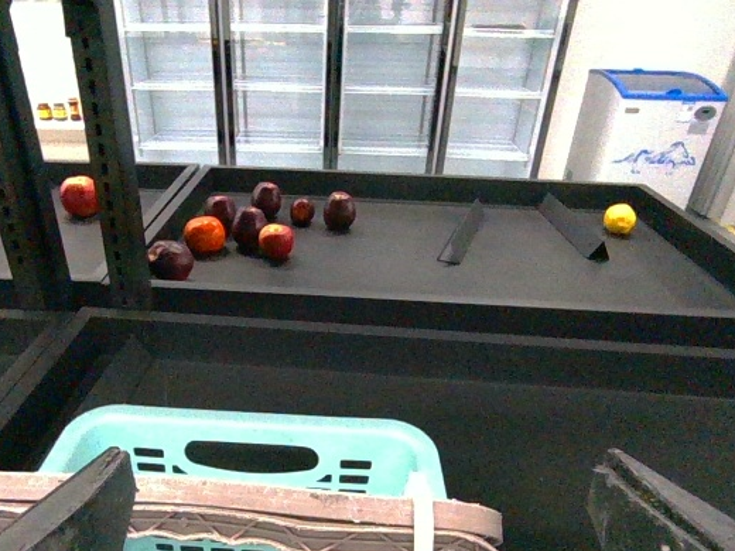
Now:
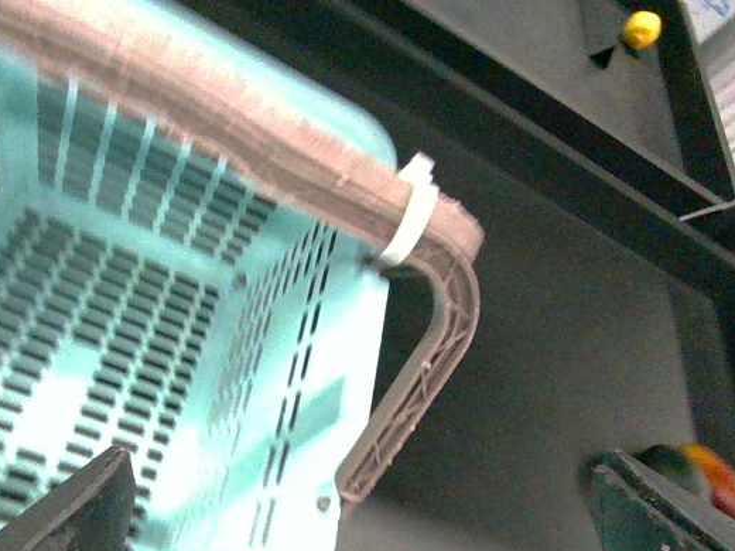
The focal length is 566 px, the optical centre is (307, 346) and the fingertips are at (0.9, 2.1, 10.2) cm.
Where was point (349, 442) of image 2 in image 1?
out of view
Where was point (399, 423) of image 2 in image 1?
out of view
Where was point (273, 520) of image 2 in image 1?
out of view
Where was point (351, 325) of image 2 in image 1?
out of view
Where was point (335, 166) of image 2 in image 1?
[345, 516]
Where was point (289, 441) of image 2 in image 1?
out of view
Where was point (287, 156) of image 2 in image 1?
[308, 524]
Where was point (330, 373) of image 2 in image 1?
out of view
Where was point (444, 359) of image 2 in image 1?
out of view
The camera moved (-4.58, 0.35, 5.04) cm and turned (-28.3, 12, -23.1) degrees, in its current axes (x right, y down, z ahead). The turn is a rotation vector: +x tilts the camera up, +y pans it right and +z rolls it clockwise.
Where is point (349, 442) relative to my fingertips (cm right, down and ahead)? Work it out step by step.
Same point in image 1: out of view, so can't triangulate
Depth by eye ≈ 24.6 cm
Right of the camera = (x - centre x) × depth / focal length = (349 - 307) × 24.6 / 566 = 1.8 cm
Down from the camera = (y - centre y) × depth / focal length = (442 - 346) × 24.6 / 566 = 4.2 cm
From the fingertips = (right, down, depth) - fingertips = (1.8, 4.2, 24.6) - (0.9, 2.1, 10.2) = (0.9, 2.1, 14.4) cm
Between the fingers? no
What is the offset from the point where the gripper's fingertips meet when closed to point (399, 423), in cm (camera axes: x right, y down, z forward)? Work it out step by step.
Same point in image 1: out of view, so can't triangulate
Depth by eye ≈ 22.5 cm
Right of the camera = (x - centre x) × depth / focal length = (399 - 307) × 22.5 / 566 = 3.7 cm
Down from the camera = (y - centre y) × depth / focal length = (423 - 346) × 22.5 / 566 = 3.1 cm
From the fingertips = (right, down, depth) - fingertips = (3.7, 3.1, 22.5) - (0.9, 2.1, 10.2) = (2.8, 1.0, 12.3) cm
Between the fingers? no
